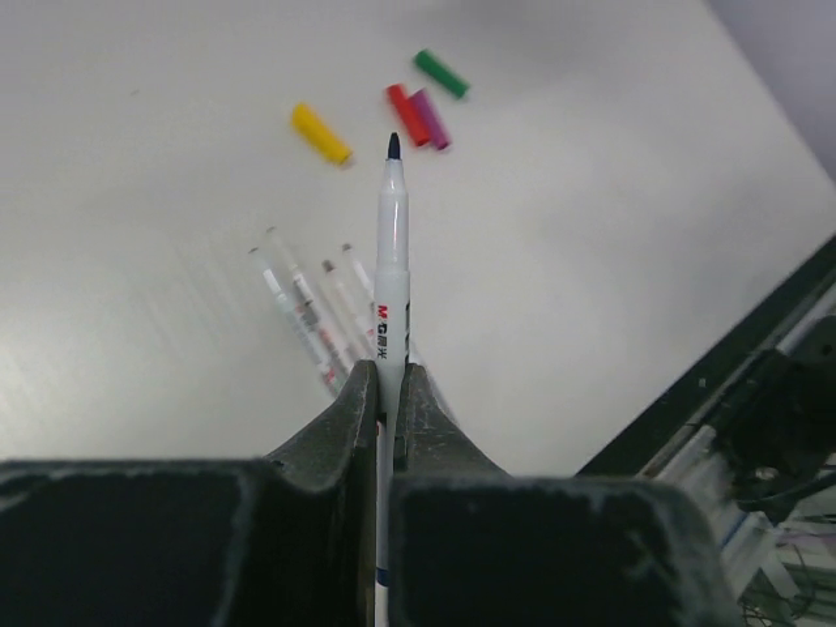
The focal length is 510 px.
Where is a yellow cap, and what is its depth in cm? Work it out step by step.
Position in the image: (306, 120)
Edge pixels: (294, 109), (345, 160)
Size in pixels = √((345 - 294)² + (160 - 109)²) = 72 px
Real size ≈ 4.1 cm
Depth = focal length · real size / size in pixels = 510 · 4.1 / 72 = 29.0 cm
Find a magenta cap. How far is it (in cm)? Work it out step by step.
Position in the image: (419, 98)
Edge pixels: (416, 93), (445, 147)
Size in pixels = √((445 - 416)² + (147 - 93)²) = 61 px
Real size ≈ 4.1 cm
Depth = focal length · real size / size in pixels = 510 · 4.1 / 61 = 34.3 cm
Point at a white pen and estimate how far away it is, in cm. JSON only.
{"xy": [393, 209], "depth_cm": 13.4}
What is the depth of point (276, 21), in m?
0.320
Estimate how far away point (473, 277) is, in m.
0.317
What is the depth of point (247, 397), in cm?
24.5
